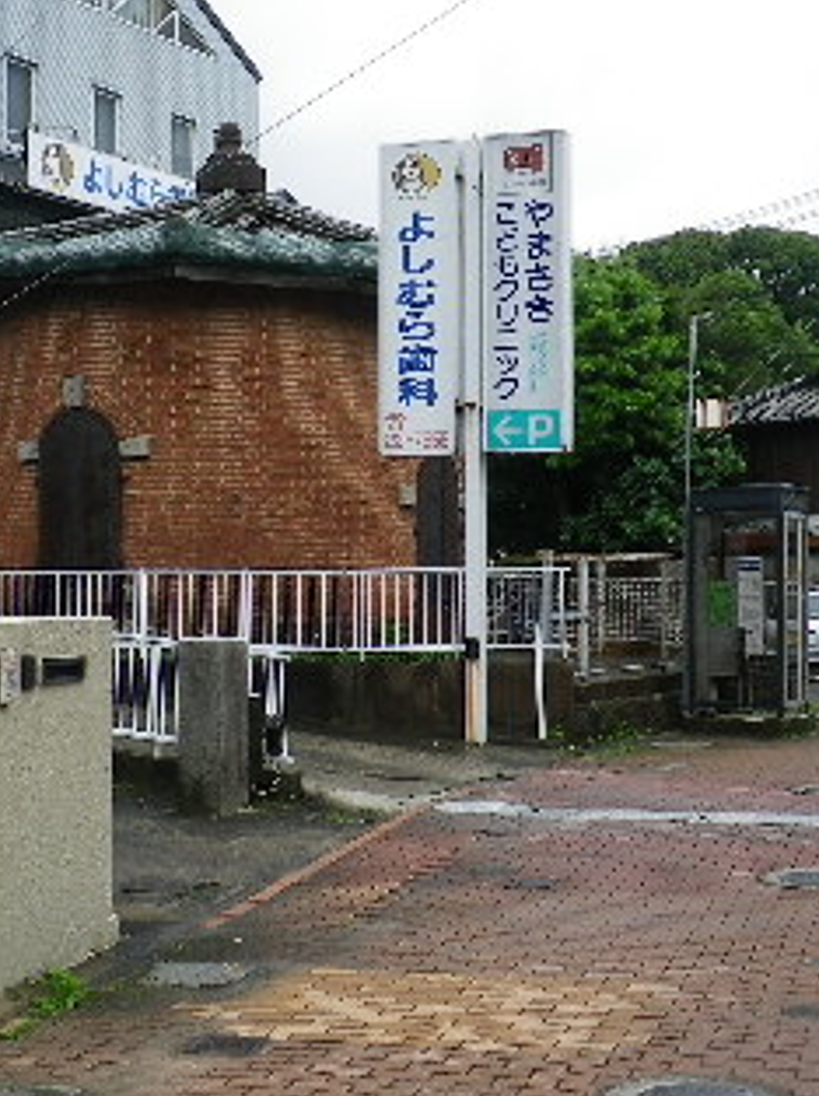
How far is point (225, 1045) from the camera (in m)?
6.167
